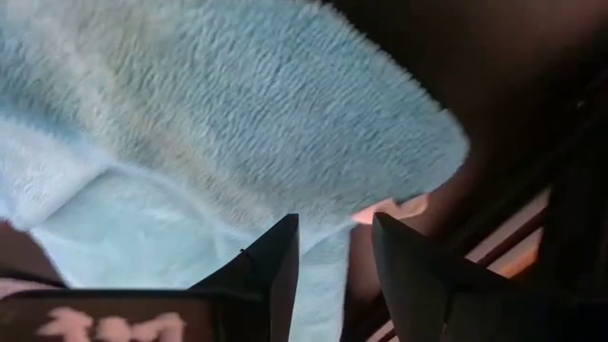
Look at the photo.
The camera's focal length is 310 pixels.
What distance is the towel seen at column 207, row 115 from the robot's fingertips? Report lengths in mm.
61 mm
